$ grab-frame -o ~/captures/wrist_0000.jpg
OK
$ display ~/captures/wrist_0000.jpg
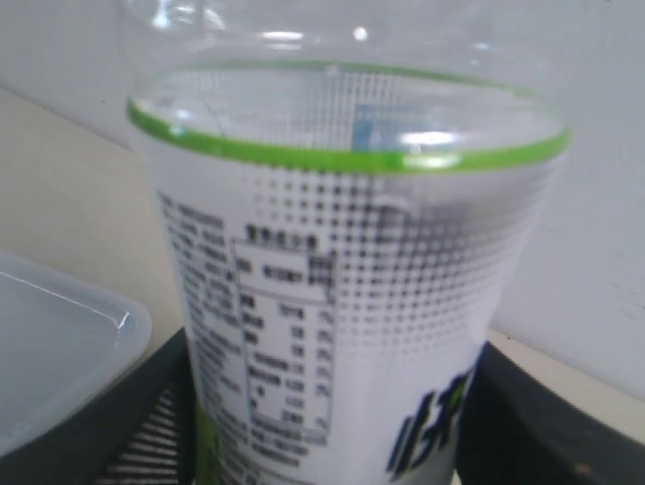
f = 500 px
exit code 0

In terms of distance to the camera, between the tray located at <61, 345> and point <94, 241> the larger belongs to point <94, 241>.
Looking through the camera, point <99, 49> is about 43.5 centimetres away.
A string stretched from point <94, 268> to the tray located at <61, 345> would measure 6.5 centimetres.
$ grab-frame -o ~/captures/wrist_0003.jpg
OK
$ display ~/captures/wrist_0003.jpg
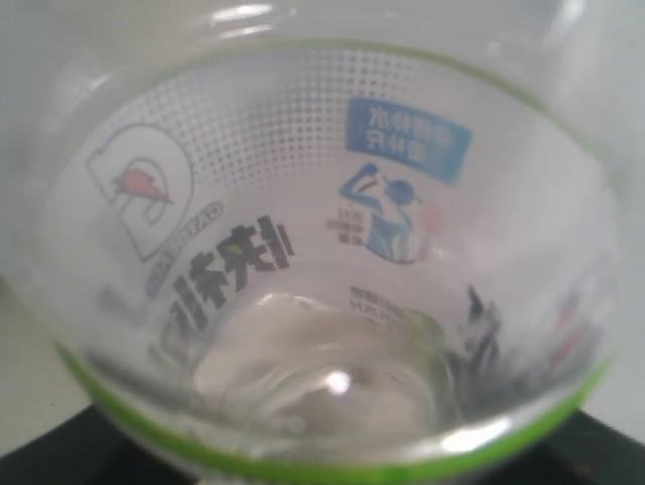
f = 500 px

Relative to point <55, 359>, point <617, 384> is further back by 7.4 centimetres.
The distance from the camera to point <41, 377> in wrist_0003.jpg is 16.0 centimetres.
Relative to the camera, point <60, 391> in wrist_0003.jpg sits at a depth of 16.0 centimetres.
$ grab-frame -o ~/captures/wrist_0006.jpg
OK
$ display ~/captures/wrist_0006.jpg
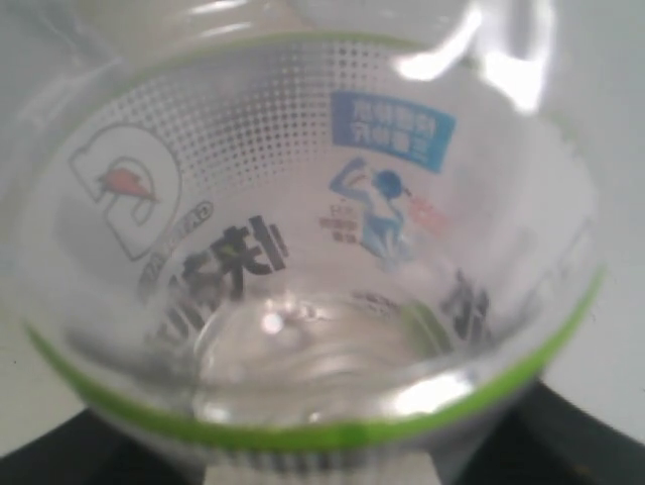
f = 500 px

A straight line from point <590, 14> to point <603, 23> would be 0.8 centimetres long.
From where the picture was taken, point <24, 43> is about 22.4 centimetres away.
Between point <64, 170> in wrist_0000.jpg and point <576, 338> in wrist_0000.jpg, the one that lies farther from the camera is point <64, 170> in wrist_0000.jpg.
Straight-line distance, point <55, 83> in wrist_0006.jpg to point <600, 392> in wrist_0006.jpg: 29.7 centimetres.
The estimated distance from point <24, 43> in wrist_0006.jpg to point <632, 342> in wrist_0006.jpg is 30.9 centimetres.
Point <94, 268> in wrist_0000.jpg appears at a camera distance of 27.9 centimetres.
